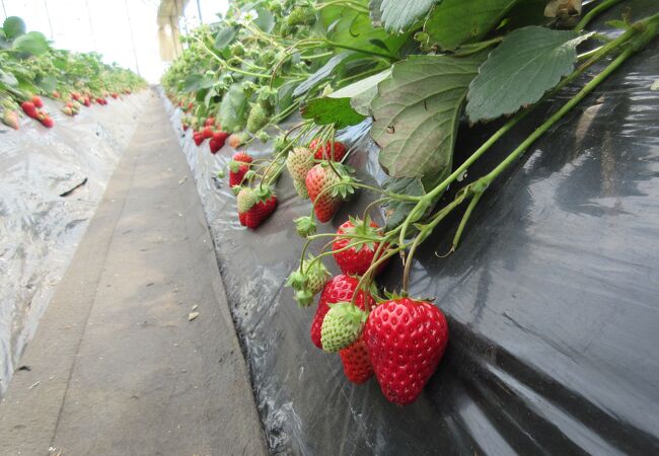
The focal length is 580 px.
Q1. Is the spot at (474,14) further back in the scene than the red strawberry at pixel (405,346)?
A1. Yes.

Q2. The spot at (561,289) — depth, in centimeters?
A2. 23.9 centimeters from the camera.

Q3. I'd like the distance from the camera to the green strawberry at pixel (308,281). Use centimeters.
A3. About 32.8 centimeters.

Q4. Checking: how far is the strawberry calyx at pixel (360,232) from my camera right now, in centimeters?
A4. Roughly 30.5 centimeters from the viewpoint.

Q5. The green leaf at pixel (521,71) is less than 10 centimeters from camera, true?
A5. No.

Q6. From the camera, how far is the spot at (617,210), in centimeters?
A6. It's about 24.2 centimeters away.

